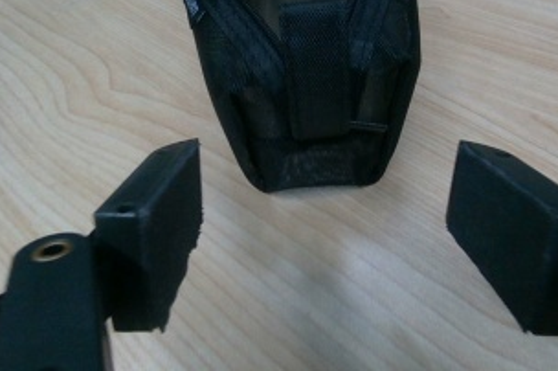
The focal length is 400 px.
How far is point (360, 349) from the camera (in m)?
0.127
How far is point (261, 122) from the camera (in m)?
0.137
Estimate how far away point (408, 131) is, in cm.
18.5
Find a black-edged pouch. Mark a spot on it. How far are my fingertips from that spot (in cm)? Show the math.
Where the fingertips would meet: at (317, 173), depth ≈ 11.2 cm
Black-edged pouch: at (307, 35), depth ≈ 11.5 cm
Ahead = object depth − fingertip depth = 11.5 − 11.2 = 0.3 cm
Right of the fingertips ≈ -0.3 cm
Down from the fingertips ≈ -3.9 cm
Distance = √(ahead² + right² + down²) = √(0.3² + (-0.3)² + (-3.9)²) = 3.9 cm
